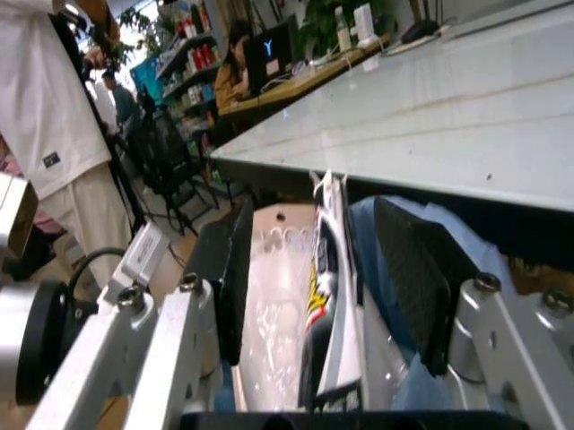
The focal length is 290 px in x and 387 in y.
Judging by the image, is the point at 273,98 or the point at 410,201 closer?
the point at 410,201

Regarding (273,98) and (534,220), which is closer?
(534,220)

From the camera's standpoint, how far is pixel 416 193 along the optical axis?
0.804 ft

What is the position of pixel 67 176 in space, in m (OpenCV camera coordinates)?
(-0.785, -0.103, 1.041)

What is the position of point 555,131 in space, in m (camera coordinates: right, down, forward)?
(0.210, -0.048, 0.223)

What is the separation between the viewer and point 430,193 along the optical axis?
23.4cm

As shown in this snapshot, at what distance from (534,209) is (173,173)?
3.195 metres

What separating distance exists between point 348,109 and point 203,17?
2598 millimetres

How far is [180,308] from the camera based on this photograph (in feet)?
0.242

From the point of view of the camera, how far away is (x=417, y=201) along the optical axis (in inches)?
9.70

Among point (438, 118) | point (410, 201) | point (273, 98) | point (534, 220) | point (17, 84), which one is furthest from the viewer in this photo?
point (273, 98)

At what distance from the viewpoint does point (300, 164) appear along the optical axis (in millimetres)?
405

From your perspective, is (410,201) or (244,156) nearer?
(410,201)

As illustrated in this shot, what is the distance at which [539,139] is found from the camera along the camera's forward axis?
0.223 metres

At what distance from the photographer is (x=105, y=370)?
0.215ft

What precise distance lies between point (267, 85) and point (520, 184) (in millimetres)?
1698

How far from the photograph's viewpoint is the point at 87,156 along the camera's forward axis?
3.498ft

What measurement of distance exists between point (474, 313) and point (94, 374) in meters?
0.093

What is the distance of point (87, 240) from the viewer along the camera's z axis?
1131 mm

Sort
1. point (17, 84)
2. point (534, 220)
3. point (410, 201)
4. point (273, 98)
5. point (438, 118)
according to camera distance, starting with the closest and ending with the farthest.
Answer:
1. point (534, 220)
2. point (410, 201)
3. point (438, 118)
4. point (17, 84)
5. point (273, 98)

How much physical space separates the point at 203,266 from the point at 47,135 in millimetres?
1240

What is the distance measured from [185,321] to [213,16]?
2980 mm

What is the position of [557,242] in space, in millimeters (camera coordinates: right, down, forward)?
(167, 13, 176)
